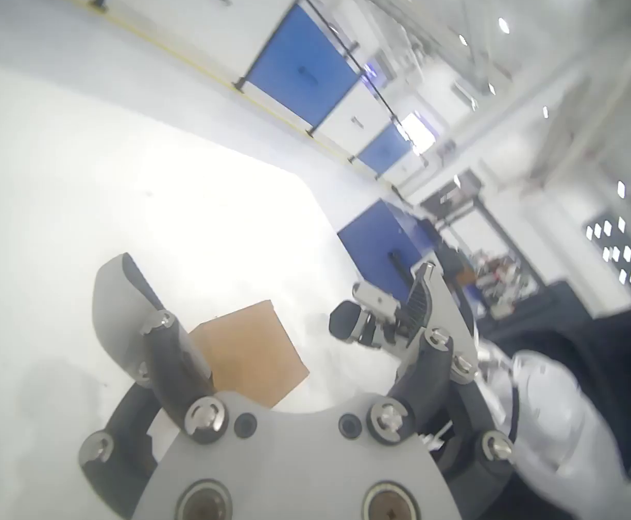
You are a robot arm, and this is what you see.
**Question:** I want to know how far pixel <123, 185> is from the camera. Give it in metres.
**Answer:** About 0.288 m.

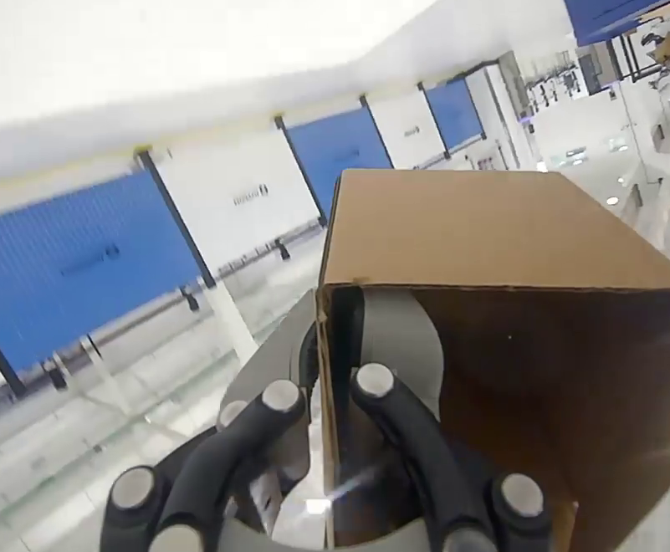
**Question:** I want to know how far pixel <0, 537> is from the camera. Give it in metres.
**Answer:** About 3.758 m.

